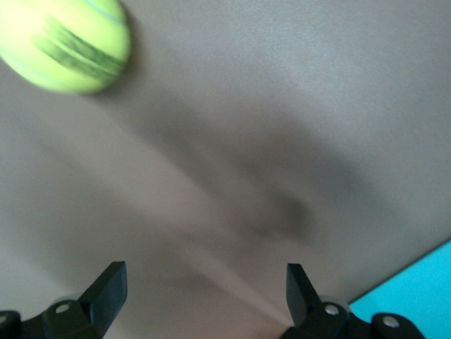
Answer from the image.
### Determine the left-right offset of the ball @ (67, 44) from the fingertips. Measure in cm. Digits only. Positive means left.
8.0

### Is the gap between the fingertips and the bin @ (415, 292) smaller than 6.6 cm? Write 1 for yes and 0 for no.
0

### Estimate how much forward motion is left before the fingertips draw level with the ball @ (67, 44). Measure in cm. Digits only.
0.5

